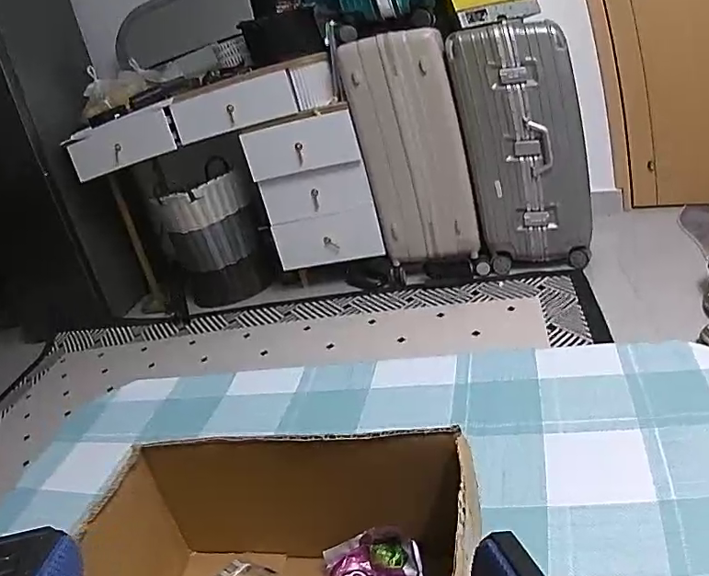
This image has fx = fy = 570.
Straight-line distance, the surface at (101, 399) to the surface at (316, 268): four feet.
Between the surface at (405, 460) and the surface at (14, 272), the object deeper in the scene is the surface at (14, 272).
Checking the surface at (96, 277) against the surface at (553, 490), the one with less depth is the surface at (553, 490).
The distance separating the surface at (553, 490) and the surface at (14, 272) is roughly seven feet.
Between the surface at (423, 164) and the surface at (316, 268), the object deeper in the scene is the surface at (316, 268).
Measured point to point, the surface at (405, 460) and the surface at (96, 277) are six feet apart.
